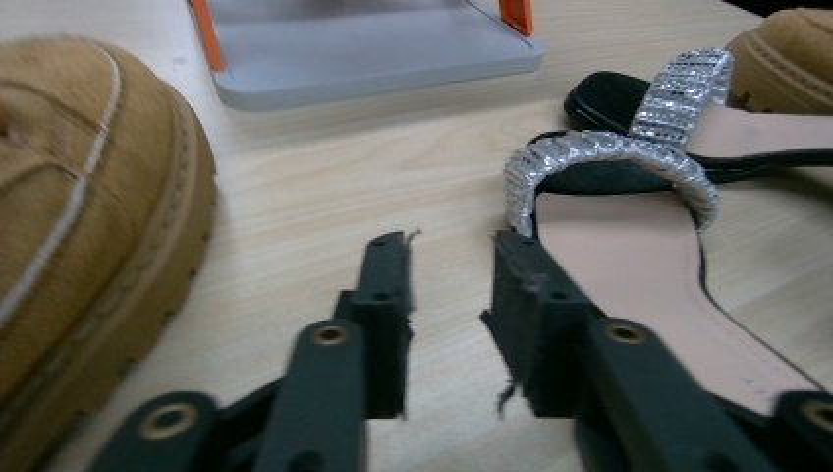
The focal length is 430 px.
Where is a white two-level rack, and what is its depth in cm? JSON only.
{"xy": [374, 59], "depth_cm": 27.6}
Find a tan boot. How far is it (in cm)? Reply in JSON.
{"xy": [89, 197], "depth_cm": 11.2}
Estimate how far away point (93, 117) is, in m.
0.12
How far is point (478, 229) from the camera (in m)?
0.20
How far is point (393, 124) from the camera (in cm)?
24.8
